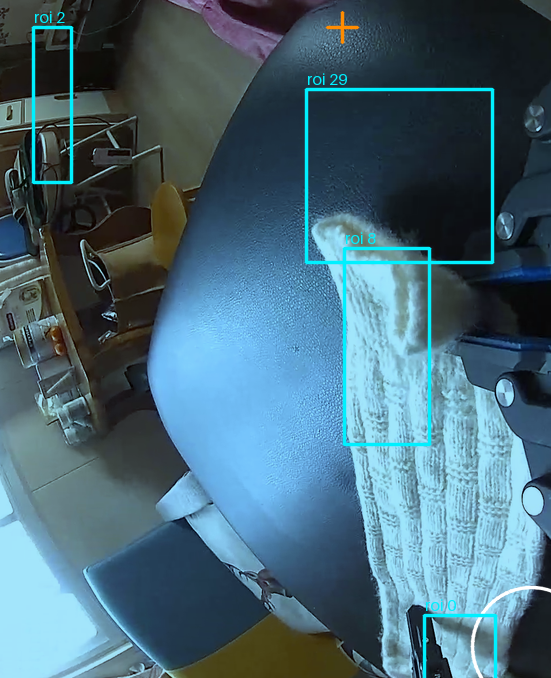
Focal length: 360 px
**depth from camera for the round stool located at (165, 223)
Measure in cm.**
94.5

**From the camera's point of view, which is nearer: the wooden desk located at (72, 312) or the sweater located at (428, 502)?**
sweater

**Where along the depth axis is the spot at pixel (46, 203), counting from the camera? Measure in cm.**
100.1

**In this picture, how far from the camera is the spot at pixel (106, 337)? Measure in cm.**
89.4

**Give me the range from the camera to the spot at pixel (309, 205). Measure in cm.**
16.4

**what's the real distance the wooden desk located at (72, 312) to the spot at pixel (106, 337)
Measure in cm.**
11.9

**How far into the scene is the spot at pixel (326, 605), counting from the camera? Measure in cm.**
36.2

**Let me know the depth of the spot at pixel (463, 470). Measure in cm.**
14.4

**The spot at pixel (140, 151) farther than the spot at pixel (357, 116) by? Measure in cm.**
127.9

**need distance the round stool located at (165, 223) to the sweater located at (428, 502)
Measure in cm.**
96.6

